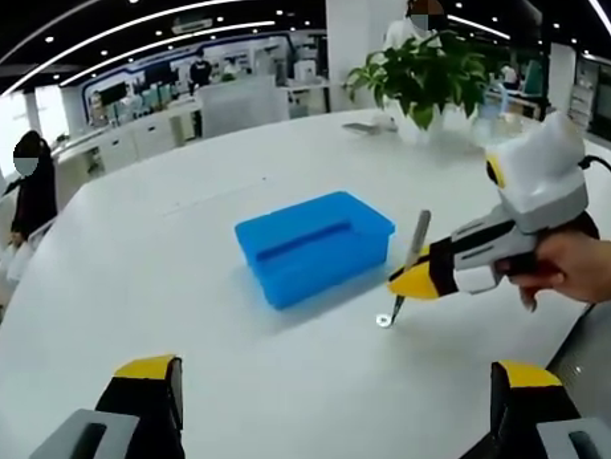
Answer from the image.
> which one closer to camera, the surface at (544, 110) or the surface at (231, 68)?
The surface at (544, 110)
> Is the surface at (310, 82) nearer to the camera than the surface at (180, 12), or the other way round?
The surface at (310, 82)
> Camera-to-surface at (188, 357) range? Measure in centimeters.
26cm
